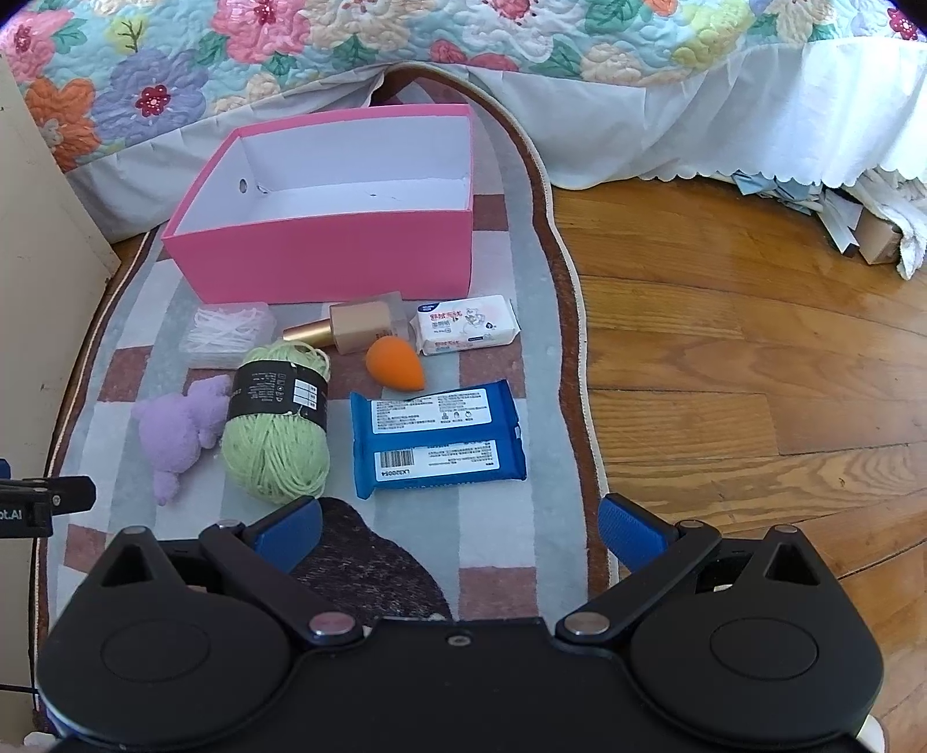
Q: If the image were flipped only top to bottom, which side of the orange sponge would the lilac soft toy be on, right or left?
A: Left.
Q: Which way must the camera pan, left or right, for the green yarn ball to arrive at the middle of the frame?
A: Left.
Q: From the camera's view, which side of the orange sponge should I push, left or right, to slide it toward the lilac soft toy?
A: Right.
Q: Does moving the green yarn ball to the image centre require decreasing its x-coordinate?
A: No.
